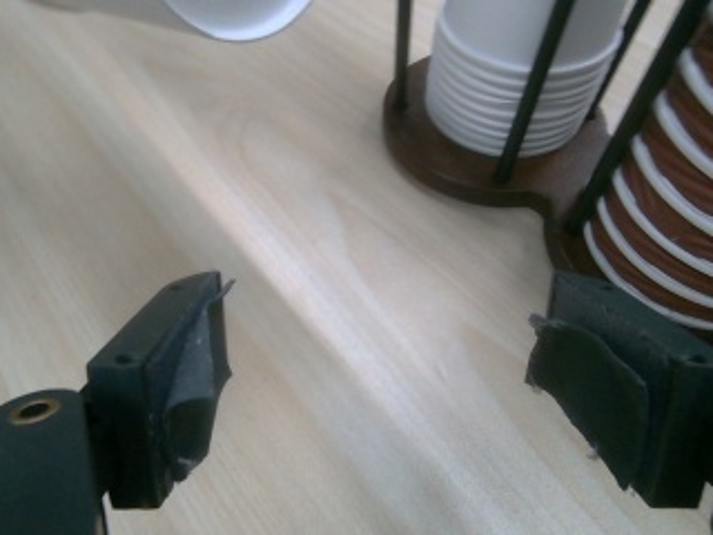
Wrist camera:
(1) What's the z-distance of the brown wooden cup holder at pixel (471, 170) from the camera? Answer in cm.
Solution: 21.8 cm
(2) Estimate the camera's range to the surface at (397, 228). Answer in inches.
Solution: 8.4 in
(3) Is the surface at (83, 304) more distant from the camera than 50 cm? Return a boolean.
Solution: false
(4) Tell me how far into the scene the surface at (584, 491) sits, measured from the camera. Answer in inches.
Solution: 6.1 in
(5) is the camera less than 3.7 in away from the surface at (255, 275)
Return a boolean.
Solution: false
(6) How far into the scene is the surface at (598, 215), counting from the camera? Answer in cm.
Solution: 18.4 cm
